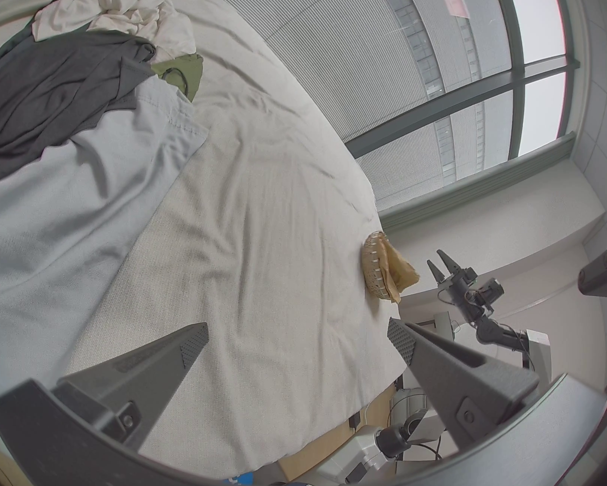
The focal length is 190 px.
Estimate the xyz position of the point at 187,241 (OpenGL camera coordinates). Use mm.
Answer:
(-138, 0, -209)

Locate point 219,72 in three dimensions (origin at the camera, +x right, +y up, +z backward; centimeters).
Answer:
(-19.1, 39.2, -32.2)

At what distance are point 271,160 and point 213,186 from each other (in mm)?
189

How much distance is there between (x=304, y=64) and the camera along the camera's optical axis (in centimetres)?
90.2

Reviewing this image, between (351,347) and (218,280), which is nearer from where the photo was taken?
(218,280)

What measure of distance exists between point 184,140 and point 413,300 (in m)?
2.42

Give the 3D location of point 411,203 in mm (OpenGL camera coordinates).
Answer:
(1086, 380, -1782)

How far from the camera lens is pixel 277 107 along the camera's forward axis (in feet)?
1.66

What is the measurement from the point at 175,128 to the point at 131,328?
9.93 inches

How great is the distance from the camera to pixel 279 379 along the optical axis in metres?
0.26

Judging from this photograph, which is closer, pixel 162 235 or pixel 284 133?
pixel 162 235

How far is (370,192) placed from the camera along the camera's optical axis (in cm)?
144.7

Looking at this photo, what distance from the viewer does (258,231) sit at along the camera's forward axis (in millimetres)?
317

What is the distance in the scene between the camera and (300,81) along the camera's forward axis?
0.99 m

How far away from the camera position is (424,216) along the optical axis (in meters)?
1.88

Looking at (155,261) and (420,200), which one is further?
(420,200)

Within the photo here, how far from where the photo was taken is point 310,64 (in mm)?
908

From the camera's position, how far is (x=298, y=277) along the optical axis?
376 mm

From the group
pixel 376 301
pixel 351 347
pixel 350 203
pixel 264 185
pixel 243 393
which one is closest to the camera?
pixel 243 393

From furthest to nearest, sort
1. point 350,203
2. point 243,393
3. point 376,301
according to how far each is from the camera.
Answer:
point 350,203 → point 376,301 → point 243,393

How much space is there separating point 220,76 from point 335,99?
108.0 centimetres

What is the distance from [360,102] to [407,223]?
1364 mm

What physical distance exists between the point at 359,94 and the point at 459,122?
0.85m
